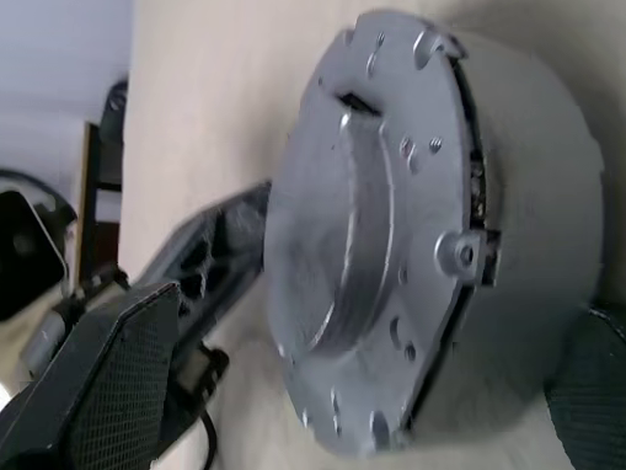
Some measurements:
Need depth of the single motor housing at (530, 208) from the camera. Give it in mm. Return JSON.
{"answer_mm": 73}

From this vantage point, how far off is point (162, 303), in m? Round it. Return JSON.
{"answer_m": 0.09}

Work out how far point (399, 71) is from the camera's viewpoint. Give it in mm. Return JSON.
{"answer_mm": 85}

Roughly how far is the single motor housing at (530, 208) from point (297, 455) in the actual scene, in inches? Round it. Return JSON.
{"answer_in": 5}

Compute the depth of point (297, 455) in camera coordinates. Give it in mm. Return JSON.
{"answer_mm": 173}

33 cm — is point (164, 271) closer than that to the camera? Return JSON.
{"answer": true}

